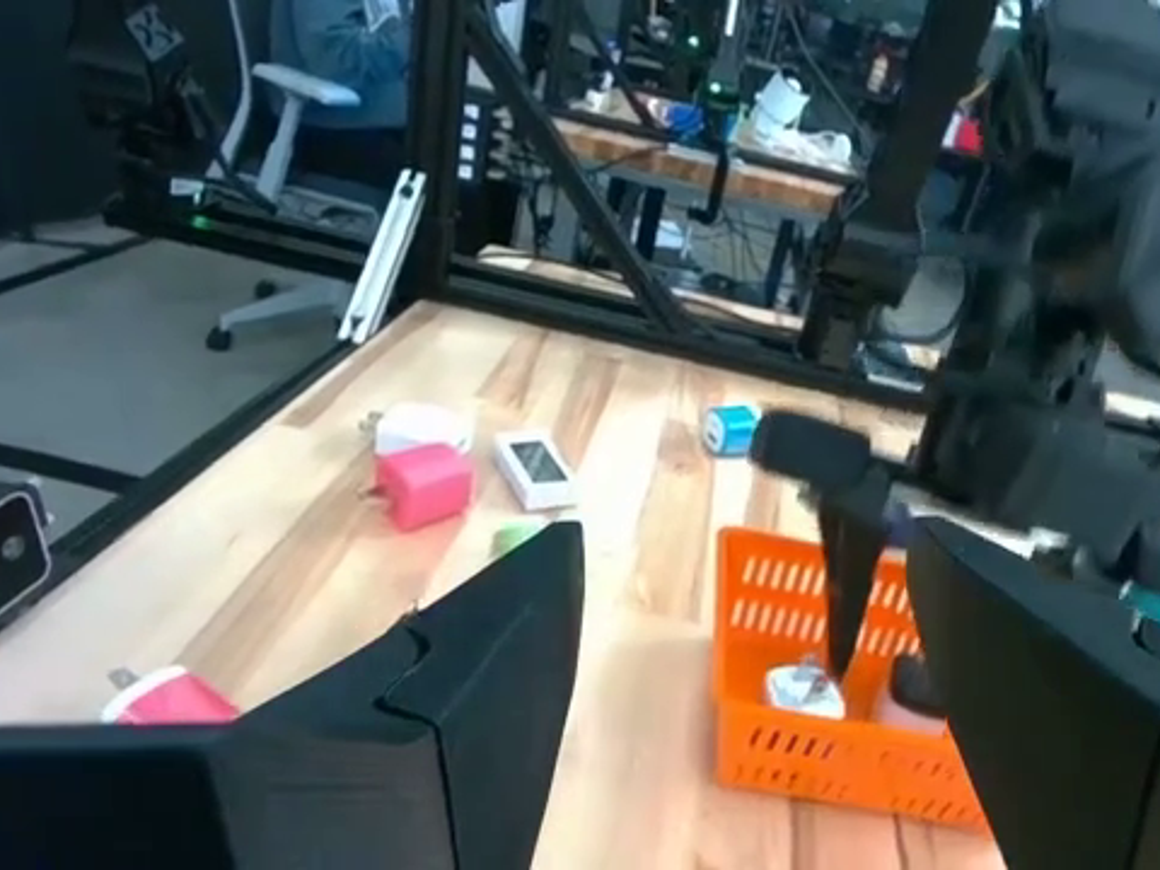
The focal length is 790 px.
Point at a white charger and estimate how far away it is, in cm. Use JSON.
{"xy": [416, 424], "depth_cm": 46.0}
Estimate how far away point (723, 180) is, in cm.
157.4
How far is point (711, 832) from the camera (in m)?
0.299
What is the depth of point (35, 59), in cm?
236.4
